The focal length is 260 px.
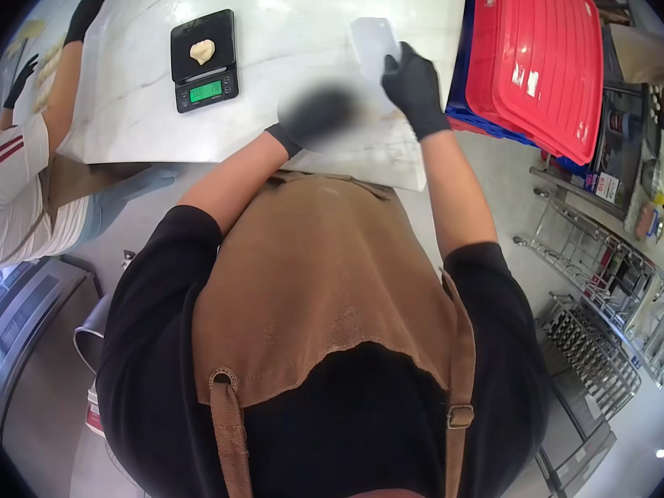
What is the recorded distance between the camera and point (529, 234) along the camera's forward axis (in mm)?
1849

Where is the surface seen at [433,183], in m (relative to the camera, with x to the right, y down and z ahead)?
(0.143, -0.094, 0.335)

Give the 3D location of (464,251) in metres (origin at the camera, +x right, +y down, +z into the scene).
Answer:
(0.191, 0.003, 0.334)

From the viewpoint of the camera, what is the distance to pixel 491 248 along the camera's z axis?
0.322 metres

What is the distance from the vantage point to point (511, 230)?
179.5 cm

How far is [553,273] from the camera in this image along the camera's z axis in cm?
202.3

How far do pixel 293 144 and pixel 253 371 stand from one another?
1.134 feet

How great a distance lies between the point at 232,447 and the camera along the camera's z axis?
11.6cm

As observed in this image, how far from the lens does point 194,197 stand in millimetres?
320

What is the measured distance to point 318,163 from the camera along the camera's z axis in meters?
0.477

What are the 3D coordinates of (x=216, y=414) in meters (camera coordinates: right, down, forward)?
(-0.075, 0.104, 0.125)

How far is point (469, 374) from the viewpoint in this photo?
0.158m

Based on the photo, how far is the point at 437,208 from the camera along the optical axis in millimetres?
353
